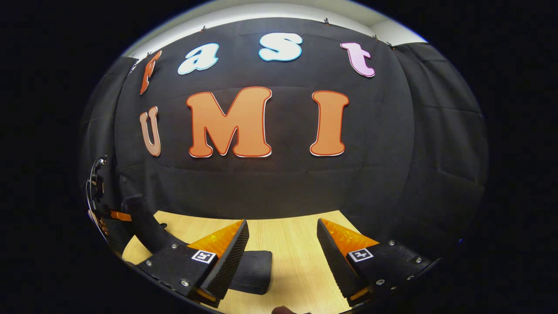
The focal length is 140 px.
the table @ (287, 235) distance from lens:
0.541 m
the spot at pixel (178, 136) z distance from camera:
0.471 m
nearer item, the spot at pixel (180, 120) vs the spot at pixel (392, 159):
the spot at pixel (180, 120)
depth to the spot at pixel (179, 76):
0.377 m
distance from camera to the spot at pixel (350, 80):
0.451 m
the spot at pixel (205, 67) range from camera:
0.386 m
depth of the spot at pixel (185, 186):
0.564 m
